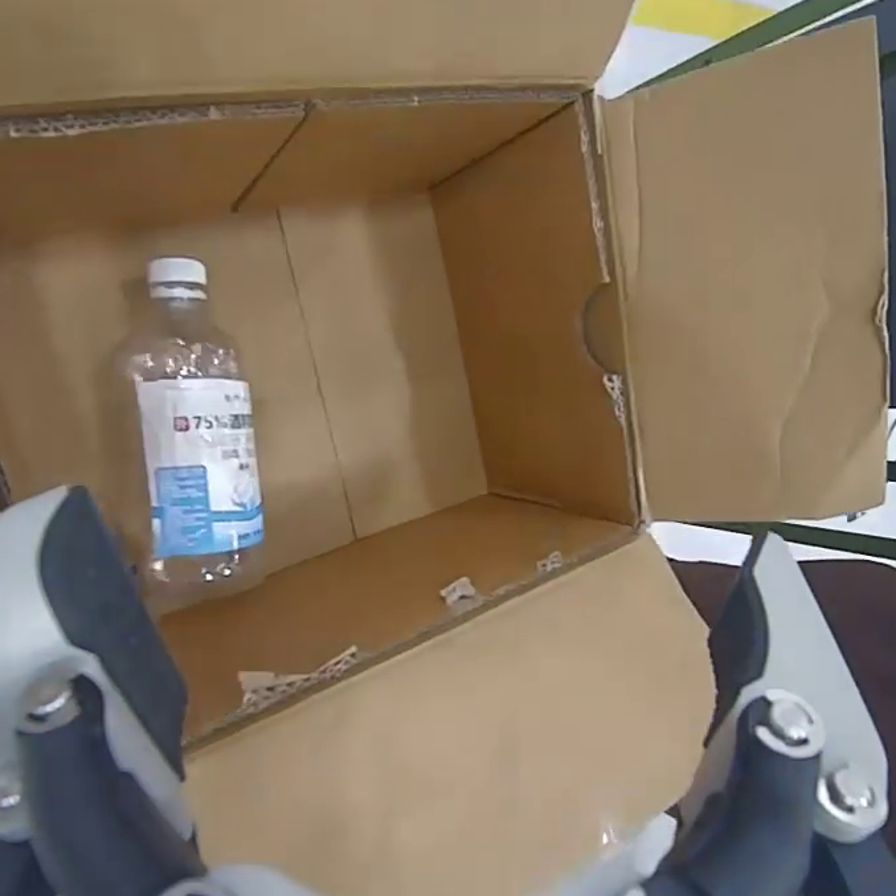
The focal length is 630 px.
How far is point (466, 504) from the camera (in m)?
0.474
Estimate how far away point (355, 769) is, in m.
0.263
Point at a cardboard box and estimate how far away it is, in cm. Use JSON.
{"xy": [523, 319], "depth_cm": 39.6}
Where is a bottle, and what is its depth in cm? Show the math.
Location: (181, 368)
Edges: (140, 437), (252, 427)
Size in pixels = √((252 - 140)² + (437 - 427)²) = 112 px
True size ≈ 5.8 cm
Distance from the camera = focal length · true size / size in pixels = 630 · 5.8 / 112 = 32.6 cm
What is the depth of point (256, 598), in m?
0.382
